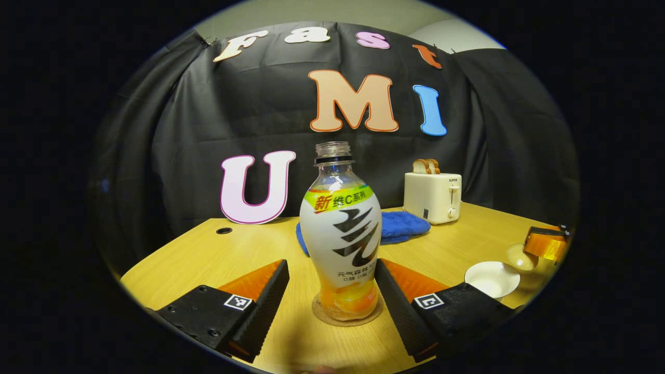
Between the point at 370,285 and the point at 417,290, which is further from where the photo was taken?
the point at 370,285

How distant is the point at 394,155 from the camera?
0.655m

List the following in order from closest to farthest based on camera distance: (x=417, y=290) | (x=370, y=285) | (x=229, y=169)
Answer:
(x=417, y=290) → (x=370, y=285) → (x=229, y=169)

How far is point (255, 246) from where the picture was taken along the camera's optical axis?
0.327m

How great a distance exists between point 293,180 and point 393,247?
417 mm

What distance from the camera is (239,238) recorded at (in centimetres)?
36.8

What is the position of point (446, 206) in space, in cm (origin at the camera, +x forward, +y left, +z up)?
(36.9, -30.6, -5.3)

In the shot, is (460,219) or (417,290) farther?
(460,219)

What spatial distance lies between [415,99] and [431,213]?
0.622m

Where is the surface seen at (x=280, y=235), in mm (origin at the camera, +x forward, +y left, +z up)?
(402, 134, -136)

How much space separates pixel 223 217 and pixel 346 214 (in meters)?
0.631

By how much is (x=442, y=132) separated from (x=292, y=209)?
790mm

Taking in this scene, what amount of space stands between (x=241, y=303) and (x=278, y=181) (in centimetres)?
51.2

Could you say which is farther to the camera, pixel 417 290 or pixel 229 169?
pixel 229 169

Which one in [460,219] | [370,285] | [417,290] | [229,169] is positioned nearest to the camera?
[417,290]

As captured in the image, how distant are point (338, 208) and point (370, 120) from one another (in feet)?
2.044

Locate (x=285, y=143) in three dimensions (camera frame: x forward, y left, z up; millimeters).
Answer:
(559, 167, 189)

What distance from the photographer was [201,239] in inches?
12.78

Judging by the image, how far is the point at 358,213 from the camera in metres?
0.095

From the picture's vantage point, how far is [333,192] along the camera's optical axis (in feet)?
0.321

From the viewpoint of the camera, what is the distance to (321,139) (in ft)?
1.913

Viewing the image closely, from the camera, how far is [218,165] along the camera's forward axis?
0.517 m

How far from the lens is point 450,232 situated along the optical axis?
13.23 inches
